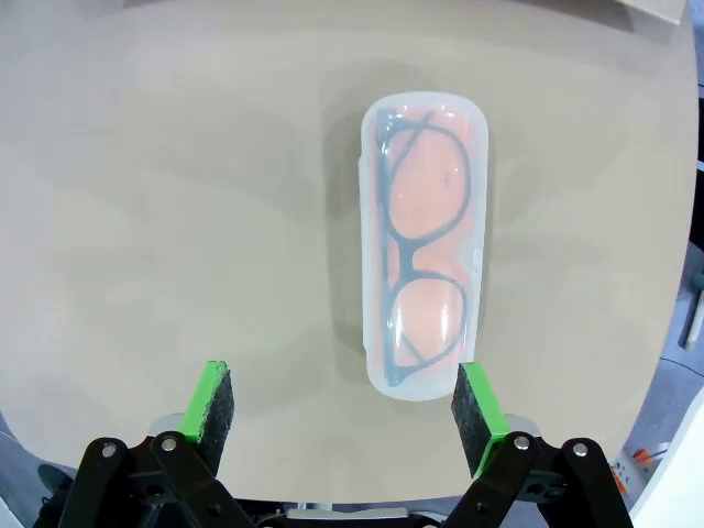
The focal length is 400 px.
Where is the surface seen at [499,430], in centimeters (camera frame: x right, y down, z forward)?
(4.0, 4.4, 9.8)

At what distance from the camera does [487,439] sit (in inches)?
3.90

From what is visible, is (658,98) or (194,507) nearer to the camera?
(194,507)

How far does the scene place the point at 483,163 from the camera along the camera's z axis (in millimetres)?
199

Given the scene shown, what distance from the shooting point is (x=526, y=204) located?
0.206m

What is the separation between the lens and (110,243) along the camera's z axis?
219 mm

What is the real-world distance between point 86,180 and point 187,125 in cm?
8.0

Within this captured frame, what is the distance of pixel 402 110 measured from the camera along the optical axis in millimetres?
191

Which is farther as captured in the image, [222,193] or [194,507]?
[222,193]

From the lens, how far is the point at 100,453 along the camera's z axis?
0.081 metres

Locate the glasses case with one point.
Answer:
(425, 248)

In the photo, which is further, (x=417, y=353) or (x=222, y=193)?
(x=417, y=353)

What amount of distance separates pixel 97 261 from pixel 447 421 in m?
0.259

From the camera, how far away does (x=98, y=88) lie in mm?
185

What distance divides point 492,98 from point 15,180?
1.025 feet

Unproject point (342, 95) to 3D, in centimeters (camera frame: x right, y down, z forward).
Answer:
(-0.5, -9.0, 18.9)

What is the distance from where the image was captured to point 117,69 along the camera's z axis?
182 millimetres

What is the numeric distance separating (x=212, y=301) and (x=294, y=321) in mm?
51
